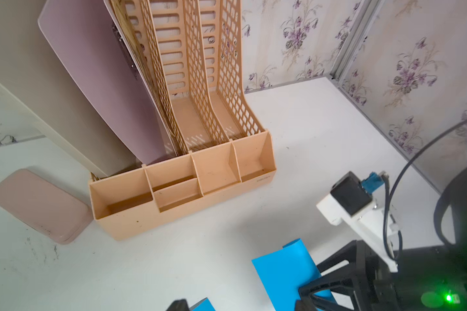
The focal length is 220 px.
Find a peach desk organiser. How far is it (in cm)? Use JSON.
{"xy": [185, 196], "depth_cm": 41.0}
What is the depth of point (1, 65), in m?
0.21
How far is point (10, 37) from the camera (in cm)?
22.9
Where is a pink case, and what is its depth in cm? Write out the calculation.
Pixel: (39, 205)
Edge pixels: (2, 180), (84, 229)
Size in the image = √((84 - 2)² + (229 - 180)²) = 96 px
Actual size ≈ 16.9 cm
Distance from the camera = focal length · actual size / size in the image = 220 · 16.9 / 96 = 38.7 cm
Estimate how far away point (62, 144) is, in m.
0.28
